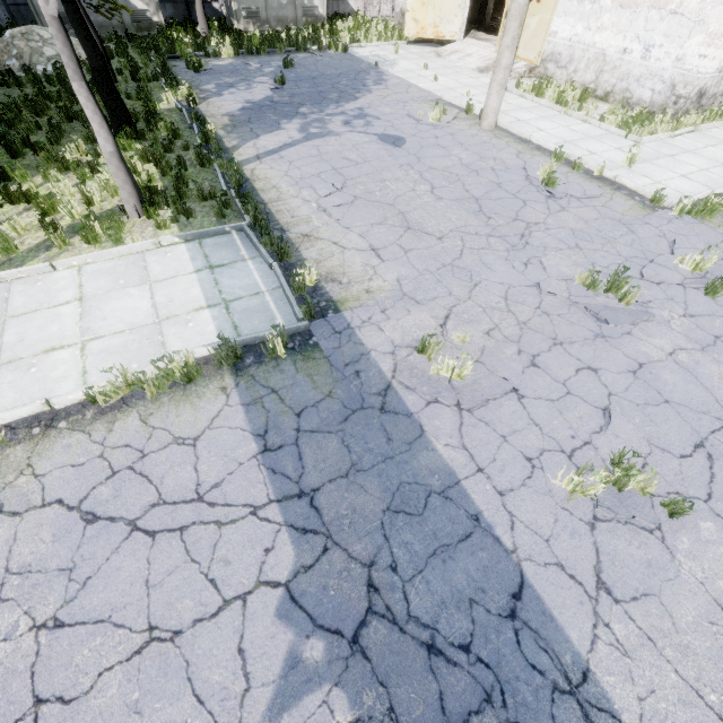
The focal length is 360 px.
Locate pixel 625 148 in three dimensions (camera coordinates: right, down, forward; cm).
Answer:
(782, -631, 1072)

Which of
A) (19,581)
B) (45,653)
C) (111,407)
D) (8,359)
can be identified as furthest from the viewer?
(8,359)

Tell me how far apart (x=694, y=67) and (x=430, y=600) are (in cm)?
1704

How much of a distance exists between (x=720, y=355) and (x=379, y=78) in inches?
617

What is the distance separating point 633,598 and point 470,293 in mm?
4397

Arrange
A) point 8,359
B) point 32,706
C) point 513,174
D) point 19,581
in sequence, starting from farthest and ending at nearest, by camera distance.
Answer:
point 513,174, point 8,359, point 19,581, point 32,706

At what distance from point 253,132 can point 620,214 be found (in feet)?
32.3

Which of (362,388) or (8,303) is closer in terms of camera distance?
(362,388)

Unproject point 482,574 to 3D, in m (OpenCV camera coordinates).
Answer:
(1.15, 2.01, 3.42)

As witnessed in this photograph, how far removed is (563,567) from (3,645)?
4.92m

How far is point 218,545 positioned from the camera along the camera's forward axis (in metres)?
3.50

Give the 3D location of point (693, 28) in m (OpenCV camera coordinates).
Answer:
(10.16, -10.20, 11.08)

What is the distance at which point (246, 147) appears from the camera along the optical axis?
9.80 meters

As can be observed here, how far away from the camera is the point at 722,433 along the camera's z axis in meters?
4.51

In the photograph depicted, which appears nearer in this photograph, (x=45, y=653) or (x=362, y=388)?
(x=45, y=653)

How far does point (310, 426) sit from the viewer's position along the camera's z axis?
4.37 metres

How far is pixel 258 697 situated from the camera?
2.82 metres

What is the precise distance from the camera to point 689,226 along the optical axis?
784cm

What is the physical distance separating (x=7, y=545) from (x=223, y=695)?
8.28ft

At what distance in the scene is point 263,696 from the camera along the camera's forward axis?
111 inches

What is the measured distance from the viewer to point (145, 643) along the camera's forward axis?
3010mm

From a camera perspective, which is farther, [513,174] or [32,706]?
[513,174]

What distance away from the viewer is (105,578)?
329cm
